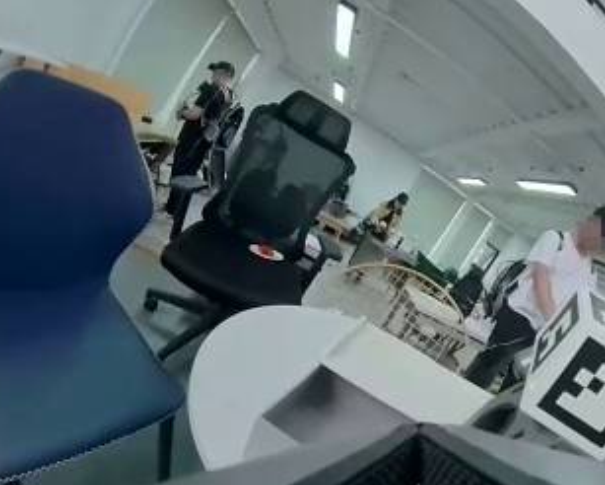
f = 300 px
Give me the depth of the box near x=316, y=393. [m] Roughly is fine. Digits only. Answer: 0.3
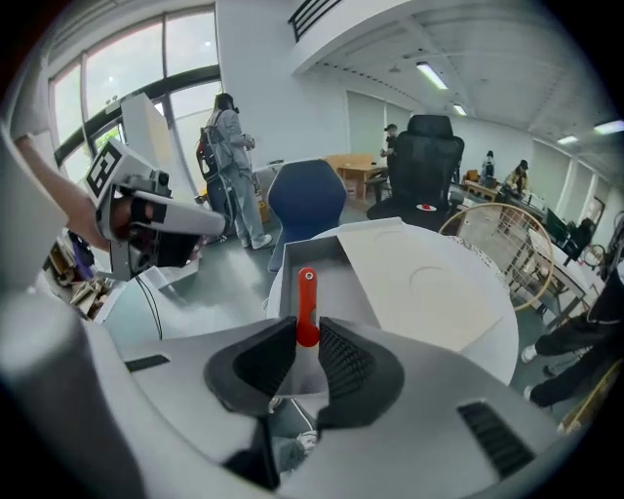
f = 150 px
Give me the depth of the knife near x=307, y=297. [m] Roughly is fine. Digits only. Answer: 0.1
